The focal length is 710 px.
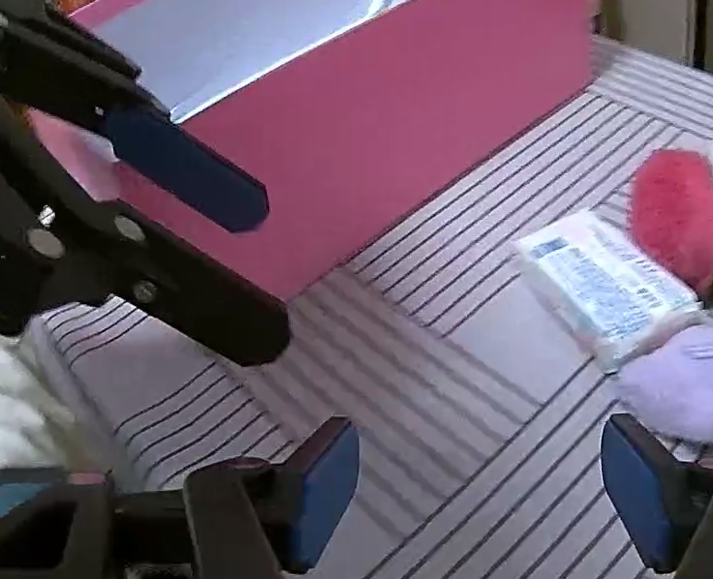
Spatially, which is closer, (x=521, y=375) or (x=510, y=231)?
(x=521, y=375)

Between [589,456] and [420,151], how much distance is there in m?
0.17

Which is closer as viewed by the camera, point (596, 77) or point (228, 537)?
point (228, 537)

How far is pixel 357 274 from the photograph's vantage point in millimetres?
345

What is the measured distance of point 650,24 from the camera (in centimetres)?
127.2

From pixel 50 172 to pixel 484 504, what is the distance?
0.18 metres

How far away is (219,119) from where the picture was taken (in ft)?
0.89

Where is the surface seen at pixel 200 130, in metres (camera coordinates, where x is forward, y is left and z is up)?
(0.268, 0.061, 0.060)

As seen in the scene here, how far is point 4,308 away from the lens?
0.12 m

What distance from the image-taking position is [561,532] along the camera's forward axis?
232 millimetres

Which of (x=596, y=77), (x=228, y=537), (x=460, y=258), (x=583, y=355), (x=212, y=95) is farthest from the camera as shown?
(x=212, y=95)

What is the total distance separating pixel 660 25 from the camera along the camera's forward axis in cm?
125.5

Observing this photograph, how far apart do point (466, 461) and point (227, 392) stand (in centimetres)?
11.0

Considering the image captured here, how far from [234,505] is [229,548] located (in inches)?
0.45

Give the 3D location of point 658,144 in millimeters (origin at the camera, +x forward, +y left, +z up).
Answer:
(366, -164, 80)

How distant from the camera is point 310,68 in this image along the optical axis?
0.28 m

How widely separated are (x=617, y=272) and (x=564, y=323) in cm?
3.6

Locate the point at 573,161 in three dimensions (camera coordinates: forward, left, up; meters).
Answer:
(0.371, -0.116, 0.069)

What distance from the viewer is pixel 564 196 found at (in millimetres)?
353

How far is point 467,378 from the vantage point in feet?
0.95

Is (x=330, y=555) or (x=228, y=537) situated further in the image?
(x=330, y=555)

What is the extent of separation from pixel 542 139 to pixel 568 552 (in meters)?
0.24

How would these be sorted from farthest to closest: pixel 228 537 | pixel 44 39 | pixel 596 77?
pixel 596 77
pixel 44 39
pixel 228 537
